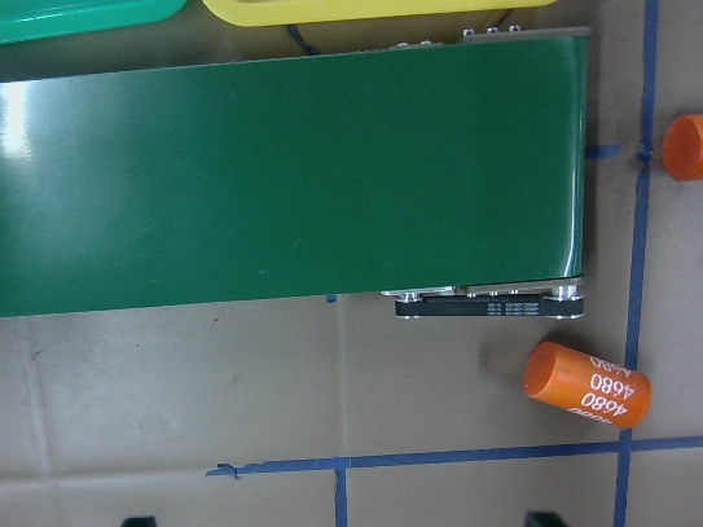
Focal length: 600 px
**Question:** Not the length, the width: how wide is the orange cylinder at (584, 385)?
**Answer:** 1.8 in

